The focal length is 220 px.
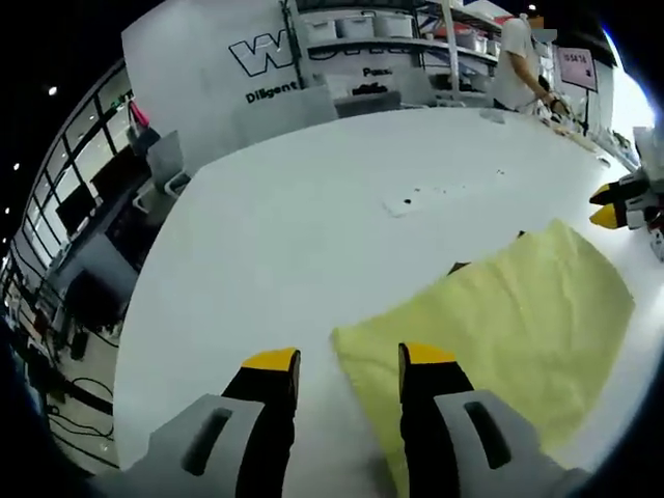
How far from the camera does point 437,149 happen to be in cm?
40.7

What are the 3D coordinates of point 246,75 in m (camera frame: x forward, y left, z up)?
(1.554, 0.912, 1.749)

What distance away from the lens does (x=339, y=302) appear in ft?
0.658

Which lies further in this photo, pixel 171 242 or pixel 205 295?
pixel 171 242

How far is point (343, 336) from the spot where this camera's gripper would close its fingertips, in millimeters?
53

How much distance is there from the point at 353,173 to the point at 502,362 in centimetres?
35.4

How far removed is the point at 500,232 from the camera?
21.8 centimetres

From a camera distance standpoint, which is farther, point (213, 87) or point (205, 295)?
point (213, 87)

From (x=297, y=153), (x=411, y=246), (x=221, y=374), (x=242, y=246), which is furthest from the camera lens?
(x=297, y=153)

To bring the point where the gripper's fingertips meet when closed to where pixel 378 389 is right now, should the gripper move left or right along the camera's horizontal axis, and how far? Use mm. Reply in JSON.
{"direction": "right", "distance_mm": 32}

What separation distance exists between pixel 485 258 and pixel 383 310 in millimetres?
124

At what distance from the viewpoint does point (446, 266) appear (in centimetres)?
20.5

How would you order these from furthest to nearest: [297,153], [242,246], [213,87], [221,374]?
1. [213,87]
2. [297,153]
3. [242,246]
4. [221,374]

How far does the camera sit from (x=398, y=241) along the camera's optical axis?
240 millimetres

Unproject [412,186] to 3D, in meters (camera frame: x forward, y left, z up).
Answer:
(0.316, -0.116, 0.097)

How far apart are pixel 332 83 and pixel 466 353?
79.02 inches

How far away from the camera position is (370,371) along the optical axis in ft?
0.476

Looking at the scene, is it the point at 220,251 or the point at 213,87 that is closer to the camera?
the point at 220,251

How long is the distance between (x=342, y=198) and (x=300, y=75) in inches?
88.15

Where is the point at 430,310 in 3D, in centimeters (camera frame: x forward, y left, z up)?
(17.2, -7.9, -5.2)

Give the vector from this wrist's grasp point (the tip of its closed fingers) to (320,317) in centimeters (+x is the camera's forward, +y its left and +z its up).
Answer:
(6.8, 1.3, -1.2)

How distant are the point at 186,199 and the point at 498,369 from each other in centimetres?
68.4

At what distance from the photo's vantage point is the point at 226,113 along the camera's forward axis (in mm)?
1723

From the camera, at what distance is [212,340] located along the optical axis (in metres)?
0.188

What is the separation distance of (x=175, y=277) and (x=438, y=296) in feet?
1.139

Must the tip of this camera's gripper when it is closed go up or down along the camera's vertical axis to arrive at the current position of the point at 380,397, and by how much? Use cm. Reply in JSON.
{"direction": "down", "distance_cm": 5.6}

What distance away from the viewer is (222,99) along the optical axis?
1.607 metres
